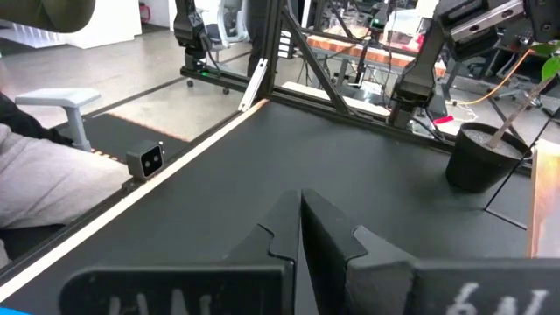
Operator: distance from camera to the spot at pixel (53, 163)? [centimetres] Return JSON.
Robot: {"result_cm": 64.5}
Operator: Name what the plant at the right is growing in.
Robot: A black pot
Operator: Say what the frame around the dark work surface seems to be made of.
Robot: It seems to be made of black metal bars.
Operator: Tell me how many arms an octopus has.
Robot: An octopus has eight arms.
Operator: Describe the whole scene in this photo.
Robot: A black gripper hangs over a mostly empty dark work surface bordered by a black metal frame. A potted plant stands toward the right, and part of a seated person in light trousers shows on the left. Behind the frame is a workshop or lab area with chairs, cables and a cluttered table on a grey floor.
